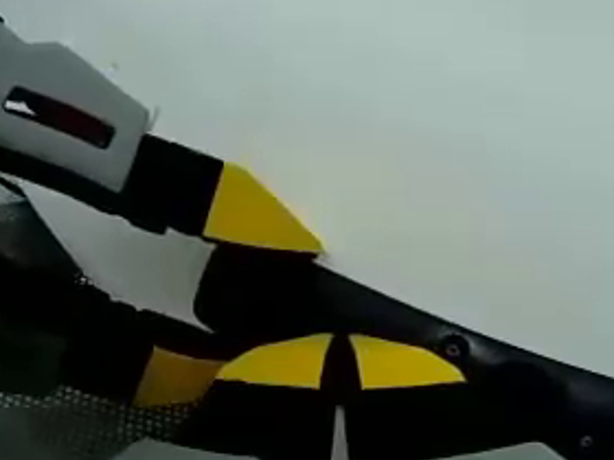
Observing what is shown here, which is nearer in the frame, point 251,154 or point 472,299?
point 472,299

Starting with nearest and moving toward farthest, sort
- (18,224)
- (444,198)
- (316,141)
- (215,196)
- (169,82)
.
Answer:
(215,196), (444,198), (316,141), (169,82), (18,224)

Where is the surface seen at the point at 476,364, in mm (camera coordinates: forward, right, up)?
(122, 47, -40)

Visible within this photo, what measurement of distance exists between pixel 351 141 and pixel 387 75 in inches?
1.04

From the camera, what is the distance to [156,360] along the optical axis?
0.12 metres

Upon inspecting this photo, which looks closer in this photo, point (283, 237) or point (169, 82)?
point (283, 237)

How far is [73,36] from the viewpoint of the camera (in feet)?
0.78

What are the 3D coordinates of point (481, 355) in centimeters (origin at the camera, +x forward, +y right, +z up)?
(12.3, 4.8, -3.8)

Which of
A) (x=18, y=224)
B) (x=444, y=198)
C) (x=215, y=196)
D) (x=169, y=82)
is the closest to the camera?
(x=215, y=196)

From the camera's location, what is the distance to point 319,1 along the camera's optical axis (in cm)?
16.8

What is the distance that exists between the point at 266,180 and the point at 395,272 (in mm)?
57

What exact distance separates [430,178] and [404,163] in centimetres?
1.0

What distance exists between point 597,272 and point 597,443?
5.2cm

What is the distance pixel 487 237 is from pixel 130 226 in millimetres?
142

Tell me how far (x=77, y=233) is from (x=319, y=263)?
126mm

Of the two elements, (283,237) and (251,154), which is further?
(251,154)

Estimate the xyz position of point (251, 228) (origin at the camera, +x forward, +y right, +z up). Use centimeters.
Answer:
(12.8, -1.5, 0.0)

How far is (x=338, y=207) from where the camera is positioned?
0.15 m

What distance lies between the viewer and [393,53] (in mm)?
152

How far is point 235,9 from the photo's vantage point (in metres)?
0.18

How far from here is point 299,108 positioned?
165 millimetres

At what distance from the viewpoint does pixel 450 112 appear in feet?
0.47

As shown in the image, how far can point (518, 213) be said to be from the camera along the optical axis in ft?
0.42
